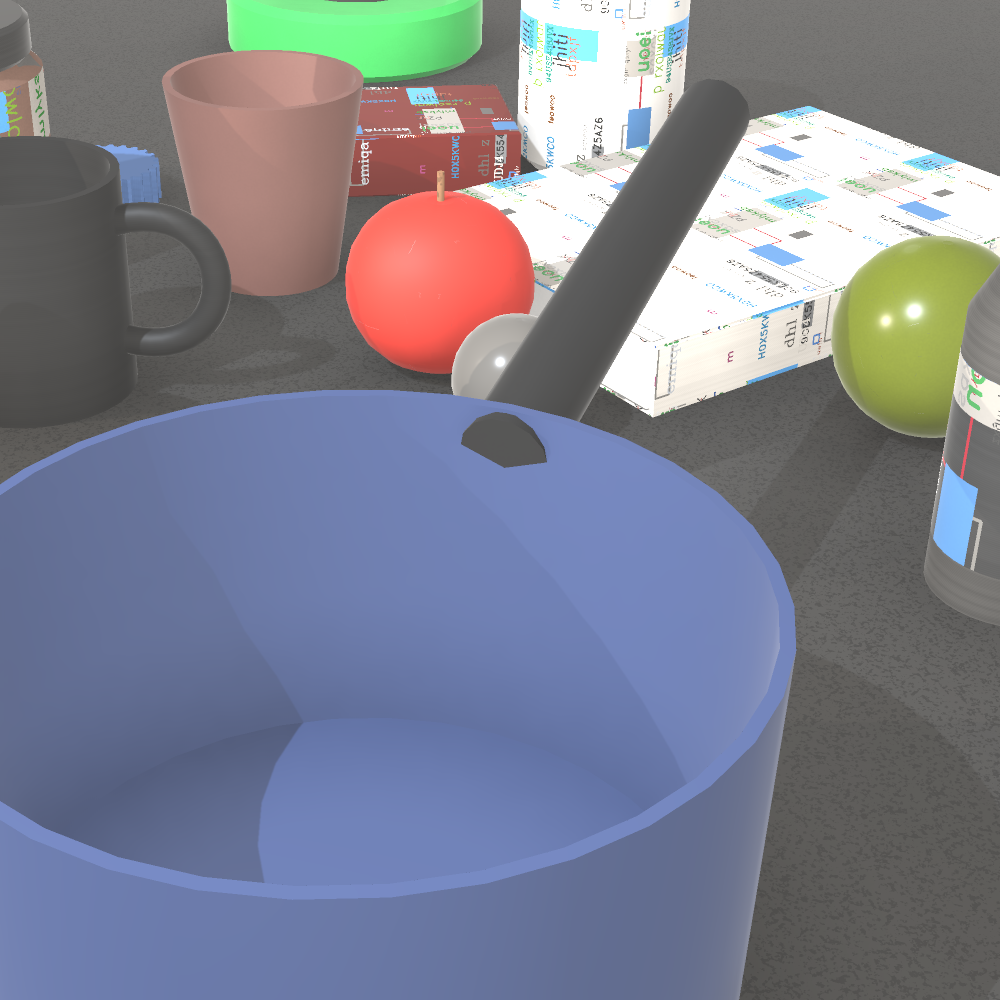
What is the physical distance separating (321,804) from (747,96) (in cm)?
59.4

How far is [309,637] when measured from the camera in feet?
1.45

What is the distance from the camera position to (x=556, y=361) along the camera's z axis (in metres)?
0.42

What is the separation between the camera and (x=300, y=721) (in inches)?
17.90

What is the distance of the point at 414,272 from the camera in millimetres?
598

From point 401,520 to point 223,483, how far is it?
0.143 feet

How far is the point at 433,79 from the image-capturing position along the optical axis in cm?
93.5

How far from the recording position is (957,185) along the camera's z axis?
73.9 centimetres

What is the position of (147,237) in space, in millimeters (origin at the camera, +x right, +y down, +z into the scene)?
(-146, -109, 740)

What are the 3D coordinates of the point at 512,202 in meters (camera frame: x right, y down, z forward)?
(0.005, -0.118, 0.711)

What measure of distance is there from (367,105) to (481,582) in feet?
1.41

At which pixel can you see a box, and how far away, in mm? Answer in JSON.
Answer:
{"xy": [432, 139], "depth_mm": 777}

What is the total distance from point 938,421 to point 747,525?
232 millimetres

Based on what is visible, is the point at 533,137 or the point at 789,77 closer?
the point at 533,137

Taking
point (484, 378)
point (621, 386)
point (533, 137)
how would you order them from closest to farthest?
point (484, 378), point (621, 386), point (533, 137)

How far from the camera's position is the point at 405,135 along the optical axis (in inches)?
30.52

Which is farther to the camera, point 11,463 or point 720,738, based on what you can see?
point 11,463

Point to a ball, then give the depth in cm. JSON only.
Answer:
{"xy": [908, 330], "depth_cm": 56.5}

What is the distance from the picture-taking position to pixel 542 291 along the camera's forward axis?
0.65m
